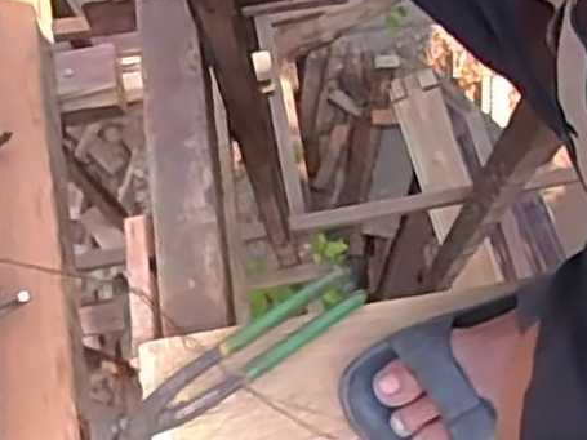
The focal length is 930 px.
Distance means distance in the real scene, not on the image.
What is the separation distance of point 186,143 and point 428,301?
24.1 cm

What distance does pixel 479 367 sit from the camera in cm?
66.5

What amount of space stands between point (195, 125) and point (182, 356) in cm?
19.5

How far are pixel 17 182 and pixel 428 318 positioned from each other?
407 mm

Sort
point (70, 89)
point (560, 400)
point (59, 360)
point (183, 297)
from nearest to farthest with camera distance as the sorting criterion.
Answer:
point (560, 400) < point (183, 297) < point (59, 360) < point (70, 89)

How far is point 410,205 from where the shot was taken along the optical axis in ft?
5.878

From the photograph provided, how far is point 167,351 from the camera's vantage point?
28.81 inches

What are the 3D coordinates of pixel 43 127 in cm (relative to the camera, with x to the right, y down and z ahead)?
(-23.8, -8.9, 90.0)

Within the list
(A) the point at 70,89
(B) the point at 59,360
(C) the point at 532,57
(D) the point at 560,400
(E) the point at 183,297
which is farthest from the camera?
(A) the point at 70,89

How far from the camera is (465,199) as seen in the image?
1754 mm

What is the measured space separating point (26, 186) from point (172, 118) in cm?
17.9

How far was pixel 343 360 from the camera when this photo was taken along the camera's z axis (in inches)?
28.47

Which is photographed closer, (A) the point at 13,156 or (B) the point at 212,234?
(B) the point at 212,234

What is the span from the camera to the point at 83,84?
3.205ft

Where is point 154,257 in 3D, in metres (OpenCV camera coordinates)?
(-0.115, 0.031, 0.779)

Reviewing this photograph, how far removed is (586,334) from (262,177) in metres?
0.812

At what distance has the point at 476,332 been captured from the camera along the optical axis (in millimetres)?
682

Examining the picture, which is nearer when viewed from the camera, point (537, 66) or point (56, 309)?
point (537, 66)

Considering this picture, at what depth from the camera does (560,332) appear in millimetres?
390

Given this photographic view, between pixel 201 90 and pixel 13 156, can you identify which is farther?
pixel 13 156

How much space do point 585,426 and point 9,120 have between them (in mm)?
713

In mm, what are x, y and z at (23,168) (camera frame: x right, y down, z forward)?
(-252, -49, 886)

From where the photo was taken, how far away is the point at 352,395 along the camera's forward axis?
2.286ft
